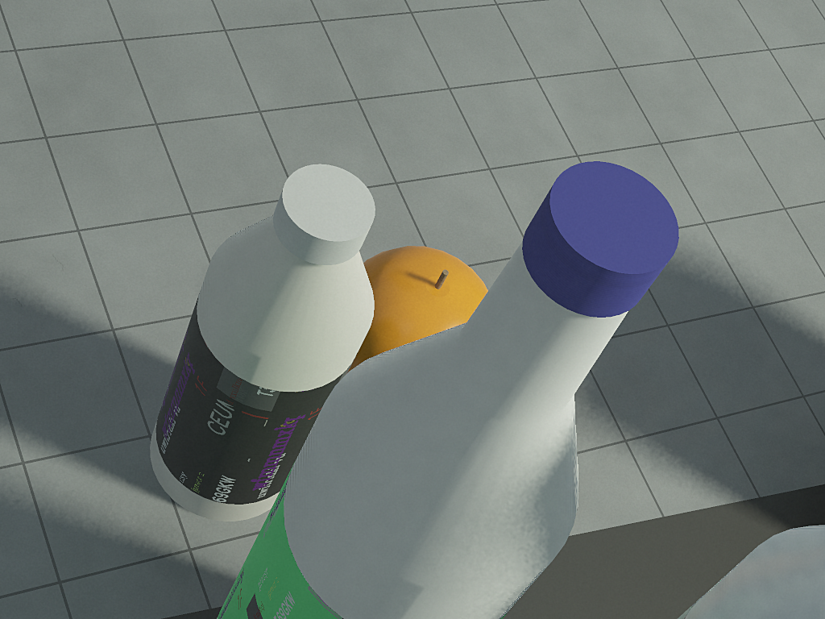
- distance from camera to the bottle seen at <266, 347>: 51 cm
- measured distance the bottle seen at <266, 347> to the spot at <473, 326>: 15 cm
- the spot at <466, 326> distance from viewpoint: 38 cm
